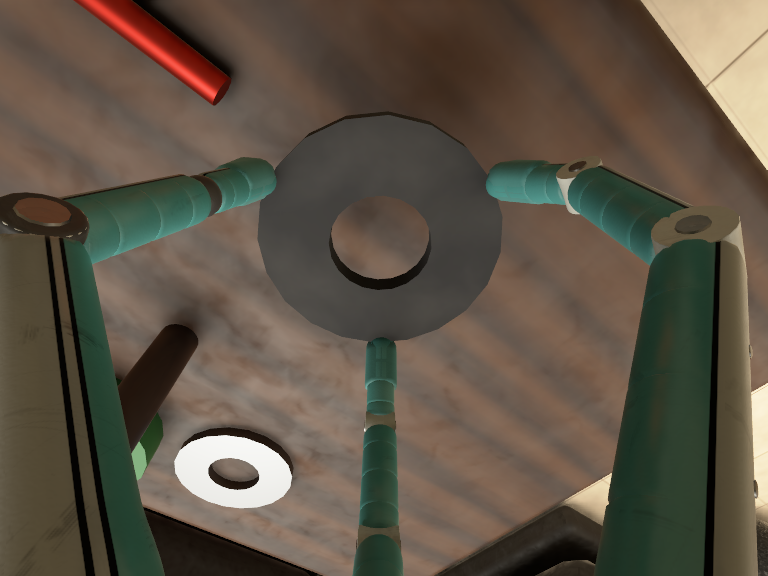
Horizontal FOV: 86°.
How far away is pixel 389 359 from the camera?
0.193 metres

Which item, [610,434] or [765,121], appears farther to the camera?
[765,121]

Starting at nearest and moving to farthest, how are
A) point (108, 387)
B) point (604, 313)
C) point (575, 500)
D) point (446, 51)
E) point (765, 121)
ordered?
point (108, 387)
point (446, 51)
point (604, 313)
point (765, 121)
point (575, 500)

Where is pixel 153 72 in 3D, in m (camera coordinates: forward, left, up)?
(0.204, 0.115, 0.108)

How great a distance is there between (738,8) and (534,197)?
1.160 m

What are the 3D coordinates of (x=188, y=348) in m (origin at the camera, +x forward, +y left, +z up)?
(0.275, 0.132, -0.041)

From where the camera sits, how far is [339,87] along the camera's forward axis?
0.681ft

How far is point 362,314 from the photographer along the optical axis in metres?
0.192

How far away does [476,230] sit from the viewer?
171 mm

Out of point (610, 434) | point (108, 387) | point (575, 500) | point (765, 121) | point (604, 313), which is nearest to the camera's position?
point (108, 387)

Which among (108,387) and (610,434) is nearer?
(108,387)

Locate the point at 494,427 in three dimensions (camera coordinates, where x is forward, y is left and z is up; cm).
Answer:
(33.5, -9.1, -11.5)

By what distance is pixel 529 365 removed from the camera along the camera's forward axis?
302mm

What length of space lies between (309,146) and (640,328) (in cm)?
12.5

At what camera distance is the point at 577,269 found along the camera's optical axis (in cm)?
26.1

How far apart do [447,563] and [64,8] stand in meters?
0.546

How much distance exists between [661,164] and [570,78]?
7.4cm

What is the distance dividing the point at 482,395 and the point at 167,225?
269 millimetres

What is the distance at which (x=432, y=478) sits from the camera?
0.369 meters

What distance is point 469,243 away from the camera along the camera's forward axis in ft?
0.571

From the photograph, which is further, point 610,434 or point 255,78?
point 610,434

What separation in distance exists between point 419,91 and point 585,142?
94 mm

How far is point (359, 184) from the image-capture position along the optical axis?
16.1 centimetres
